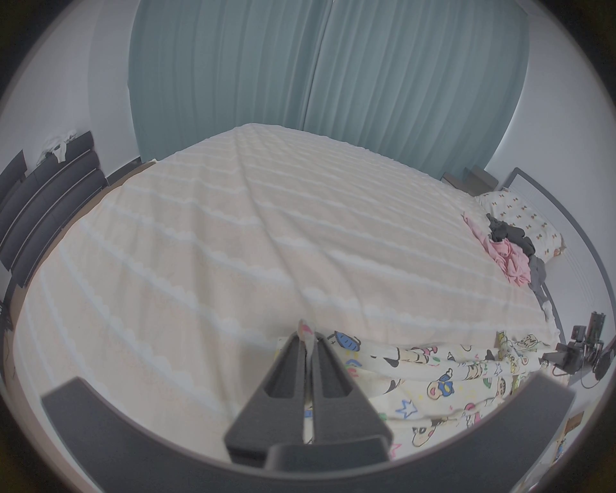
(1) which of the point at (272, 145) and the point at (216, 277) does the camera see from farther away
Solution: The point at (272, 145)
(2) As seen in the photo, which lies farther from the camera: the point at (290, 255) or the point at (167, 159)?
Solution: The point at (167, 159)
(3) What is the depth value of the point at (283, 221)?
Solution: 29 cm
(4) What's the camera's distance to the point at (281, 185)?
Solution: 38 cm
(5) Would you say the point at (344, 111) sits under 200 cm away from the camera? (Y/N)
Solution: Y
